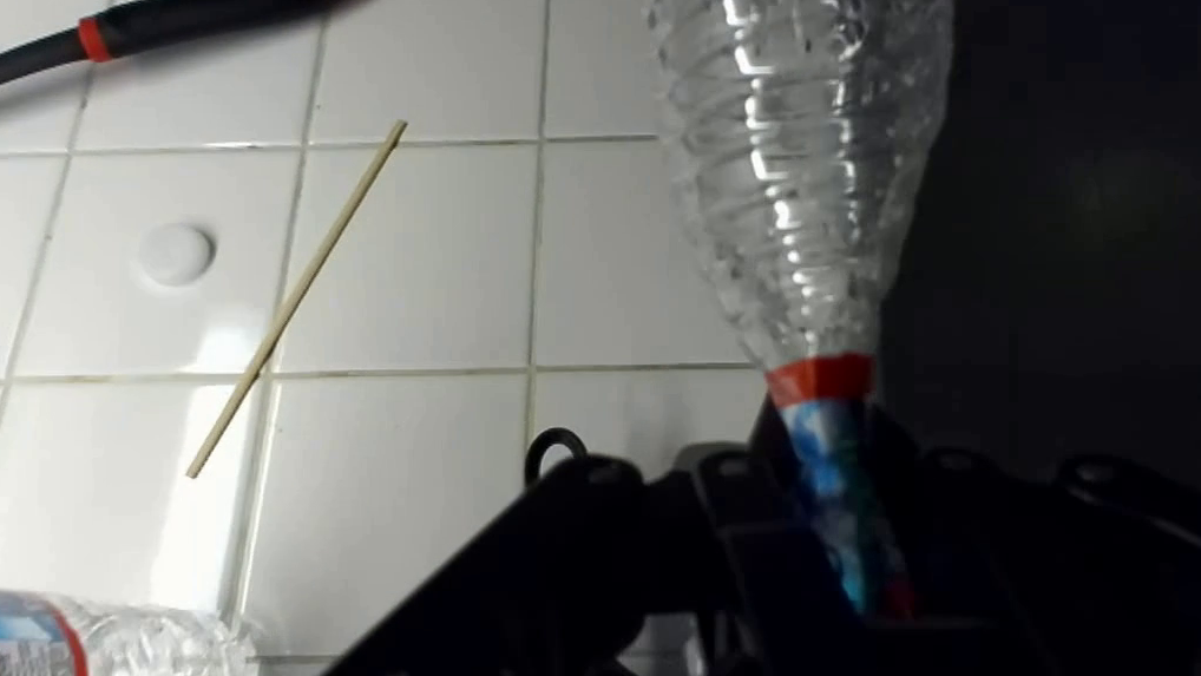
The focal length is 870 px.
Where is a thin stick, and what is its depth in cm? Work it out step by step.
Location: (391, 144)
Opposite edges: (189, 475), (402, 120)
Apparent span = sqrt((402 - 189)^2 + (475 - 120)^2) = 414 px
Physical span: about 18.6 cm
Distance = focal length * physical span / apparent span = 870 * 18.6 / 414 = 39.1 cm
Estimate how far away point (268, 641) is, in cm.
33.3
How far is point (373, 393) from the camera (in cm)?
36.9
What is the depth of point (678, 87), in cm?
15.0
